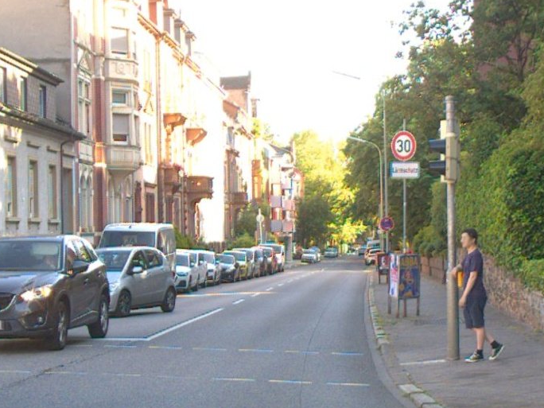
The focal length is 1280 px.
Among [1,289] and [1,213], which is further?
[1,213]

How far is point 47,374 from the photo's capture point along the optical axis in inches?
602

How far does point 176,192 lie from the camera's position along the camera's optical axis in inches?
3037

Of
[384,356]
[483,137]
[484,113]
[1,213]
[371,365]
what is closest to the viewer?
[371,365]

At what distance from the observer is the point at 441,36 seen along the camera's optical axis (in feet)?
113

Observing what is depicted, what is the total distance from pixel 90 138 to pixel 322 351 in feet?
127

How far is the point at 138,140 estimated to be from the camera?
6064 cm

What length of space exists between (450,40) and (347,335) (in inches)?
562

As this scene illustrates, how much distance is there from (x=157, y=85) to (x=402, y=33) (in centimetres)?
3911

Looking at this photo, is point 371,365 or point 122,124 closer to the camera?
point 371,365

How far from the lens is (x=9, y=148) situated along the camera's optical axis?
43.3 metres

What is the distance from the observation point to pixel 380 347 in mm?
20172

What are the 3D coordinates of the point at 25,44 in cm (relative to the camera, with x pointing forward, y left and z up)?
(5305, 1020, 628)

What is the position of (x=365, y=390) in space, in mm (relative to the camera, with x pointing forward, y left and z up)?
(14150, -1027, -1967)

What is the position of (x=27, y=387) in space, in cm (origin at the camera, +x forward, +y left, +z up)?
(1376, 264, -188)

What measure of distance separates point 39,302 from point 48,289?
0.87ft

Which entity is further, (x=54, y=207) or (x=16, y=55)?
(x=16, y=55)

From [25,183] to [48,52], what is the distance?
9.36m

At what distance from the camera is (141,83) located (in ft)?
226

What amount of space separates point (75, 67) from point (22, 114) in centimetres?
1030

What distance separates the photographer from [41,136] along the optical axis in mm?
47732

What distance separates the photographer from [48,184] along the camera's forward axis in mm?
48368

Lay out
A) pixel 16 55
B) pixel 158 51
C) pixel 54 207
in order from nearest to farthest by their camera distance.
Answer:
1. pixel 54 207
2. pixel 16 55
3. pixel 158 51
